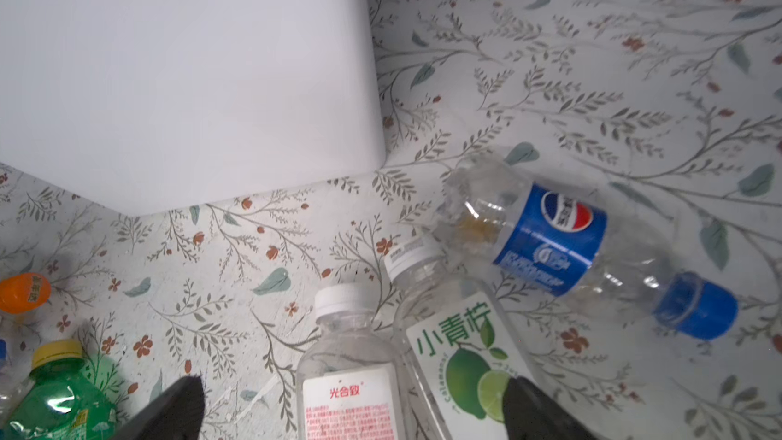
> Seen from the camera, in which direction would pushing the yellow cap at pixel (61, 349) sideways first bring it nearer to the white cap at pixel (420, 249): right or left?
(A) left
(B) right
(B)
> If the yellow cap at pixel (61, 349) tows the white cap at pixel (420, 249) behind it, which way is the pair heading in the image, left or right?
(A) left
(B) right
(A)
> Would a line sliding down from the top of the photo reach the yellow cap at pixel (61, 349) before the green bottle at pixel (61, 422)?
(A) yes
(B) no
(A)
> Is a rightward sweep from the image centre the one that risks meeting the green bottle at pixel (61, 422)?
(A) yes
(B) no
(B)
